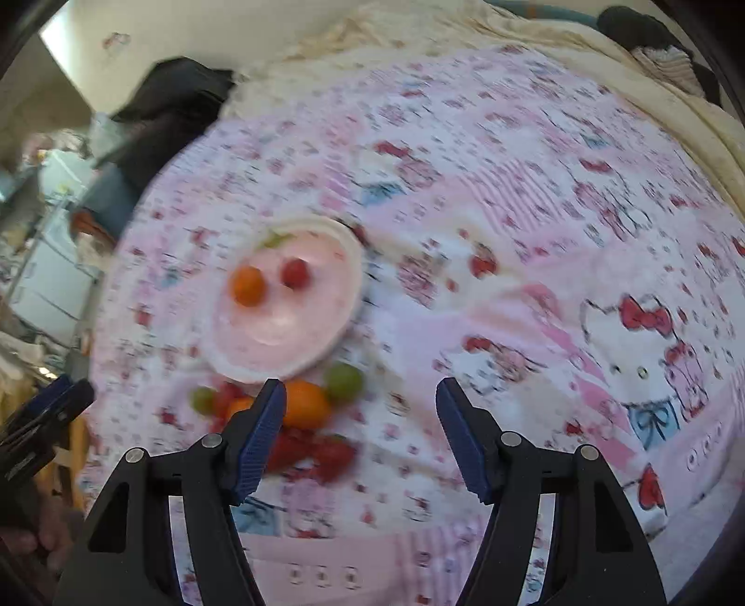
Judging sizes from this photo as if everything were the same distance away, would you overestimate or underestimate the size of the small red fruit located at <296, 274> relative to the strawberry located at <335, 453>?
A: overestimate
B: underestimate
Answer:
B
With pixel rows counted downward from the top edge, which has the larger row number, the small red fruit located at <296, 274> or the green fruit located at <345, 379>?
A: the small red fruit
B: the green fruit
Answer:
B
